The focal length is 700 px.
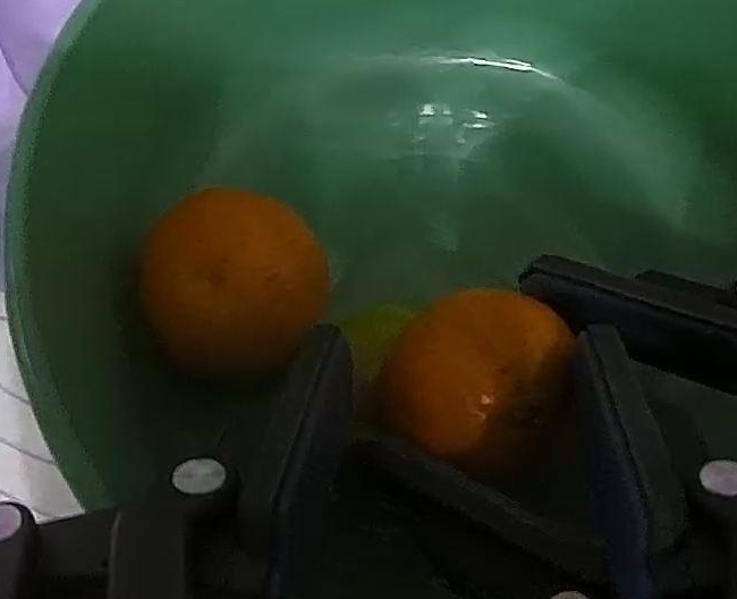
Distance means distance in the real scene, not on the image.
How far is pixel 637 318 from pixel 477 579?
0.186ft

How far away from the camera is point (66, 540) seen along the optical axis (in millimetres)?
81

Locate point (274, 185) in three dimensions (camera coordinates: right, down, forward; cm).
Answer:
(-2.5, -3.0, 18.5)

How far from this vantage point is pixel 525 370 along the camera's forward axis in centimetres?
11.6

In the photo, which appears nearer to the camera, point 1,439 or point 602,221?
point 1,439

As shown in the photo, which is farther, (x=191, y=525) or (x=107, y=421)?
(x=107, y=421)

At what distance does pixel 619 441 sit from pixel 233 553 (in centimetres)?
5.2

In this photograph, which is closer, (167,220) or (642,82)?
(167,220)

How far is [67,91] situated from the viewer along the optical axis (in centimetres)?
12.0

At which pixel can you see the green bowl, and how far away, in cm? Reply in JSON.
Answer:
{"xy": [106, 111], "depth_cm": 13.3}

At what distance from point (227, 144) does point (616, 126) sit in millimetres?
121

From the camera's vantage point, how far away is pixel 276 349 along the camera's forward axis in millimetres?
153

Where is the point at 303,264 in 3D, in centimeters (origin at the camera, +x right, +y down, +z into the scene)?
(-1.4, -0.7, 15.4)

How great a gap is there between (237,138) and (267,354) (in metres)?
0.062

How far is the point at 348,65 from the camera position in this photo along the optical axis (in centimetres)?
19.2

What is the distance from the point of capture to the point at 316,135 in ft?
0.626

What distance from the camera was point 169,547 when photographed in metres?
0.073

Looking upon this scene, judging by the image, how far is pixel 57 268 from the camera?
11.5 cm
